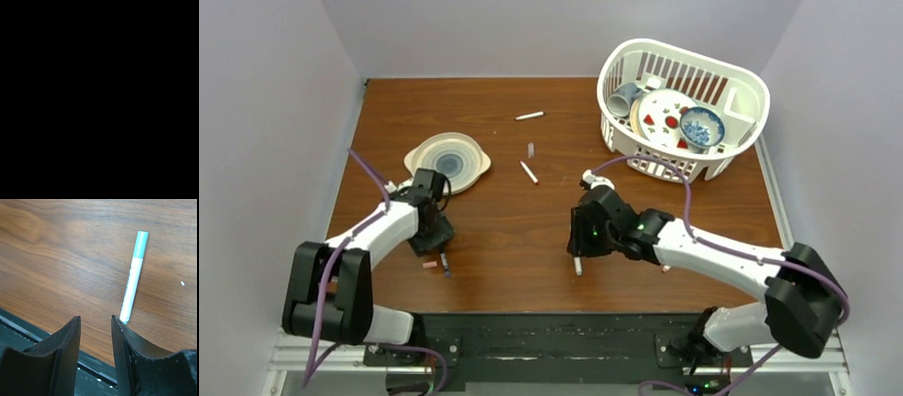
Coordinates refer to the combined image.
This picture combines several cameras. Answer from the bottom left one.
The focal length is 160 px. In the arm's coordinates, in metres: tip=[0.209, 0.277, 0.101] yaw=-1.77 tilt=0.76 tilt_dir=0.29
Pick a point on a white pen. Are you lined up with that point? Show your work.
White pen: at (131, 289)
Where the gripper would land if lowered vertically: (120, 300)
Offset right in the picture ≈ 0.017 m
Offset up in the picture ≈ 0.018 m
Picture right, in the arm's axes = (cos(yaw), sin(yaw)) = (cos(-1.77), sin(-1.77)) = (-0.198, -0.980)
Picture up, in the arm's axes = (-sin(yaw), cos(yaw)) = (0.980, -0.198)
Move = offset right × picture right + offset up × picture up = 0.017 × (-0.198, -0.980) + 0.018 × (0.980, -0.198) = (0.014, -0.020) m
Goal = tip + move = (0.209, 0.277) + (0.014, -0.020) = (0.223, 0.257) m
Length of the move = √(0.014² + (-0.020)²) = 0.024 m
Lined up (within 0.02 m)? 0.024 ≥ 0.02, so no
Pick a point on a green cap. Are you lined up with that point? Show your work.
Green cap: at (140, 243)
Where the gripper would land if lowered vertically: (120, 300)
Offset right in the picture ≈ 0.025 m
Offset up in the picture ≈ 0.073 m
Picture right, in the arm's axes = (cos(yaw), sin(yaw)) = (cos(-1.77), sin(-1.77)) = (-0.198, -0.980)
Picture up, in the arm's axes = (-sin(yaw), cos(yaw)) = (0.980, -0.198)
Move = offset right × picture right + offset up × picture up = 0.025 × (-0.198, -0.980) + 0.073 × (0.980, -0.198) = (0.067, -0.039) m
Goal = tip + move = (0.209, 0.277) + (0.067, -0.039) = (0.276, 0.238) m
Length of the move = √(0.067² + (-0.039)²) = 0.078 m
Lined up (within 0.02 m)? 0.078 ≥ 0.02, so no
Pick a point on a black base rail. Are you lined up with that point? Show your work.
Black base rail: at (11, 322)
Where the gripper would land if lowered vertically: (120, 300)
Offset right in the picture ≈ -0.234 m
Offset up in the picture ≈ -0.071 m
Picture right, in the arm's axes = (cos(yaw), sin(yaw)) = (cos(-1.77), sin(-1.77)) = (-0.198, -0.980)
Picture up, in the arm's axes = (-sin(yaw), cos(yaw)) = (0.980, -0.198)
Move = offset right × picture right + offset up × picture up = -0.234 × (-0.198, -0.980) + (-0.071) × (0.980, -0.198) = (-0.023, 0.243) m
Goal = tip + move = (0.209, 0.277) + (-0.023, 0.243) = (0.186, 0.520) m
Length of the move = √((-0.023)² + 0.243²) = 0.244 m
Lined up (within 0.02 m)? 0.244 ≥ 0.02, so no
